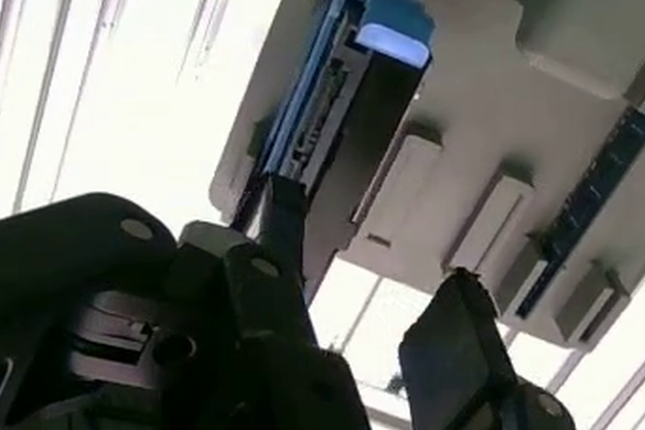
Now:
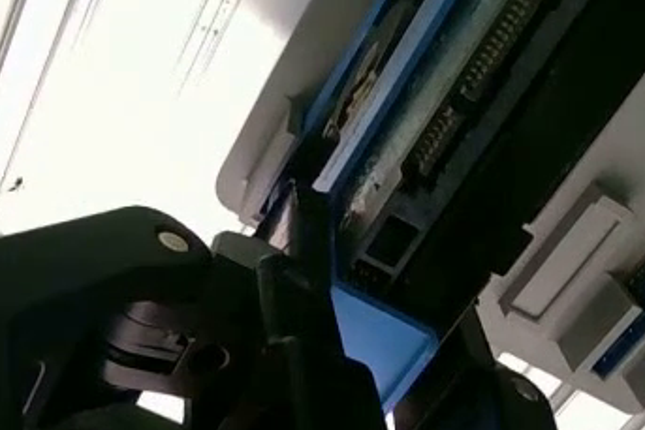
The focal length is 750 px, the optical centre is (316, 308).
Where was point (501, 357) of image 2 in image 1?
hidden
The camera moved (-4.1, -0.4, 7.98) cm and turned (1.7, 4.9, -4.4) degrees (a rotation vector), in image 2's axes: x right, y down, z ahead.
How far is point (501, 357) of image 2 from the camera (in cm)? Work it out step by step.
Same point in image 1: hidden, so can't triangulate
Depth ≈ 31.6 cm
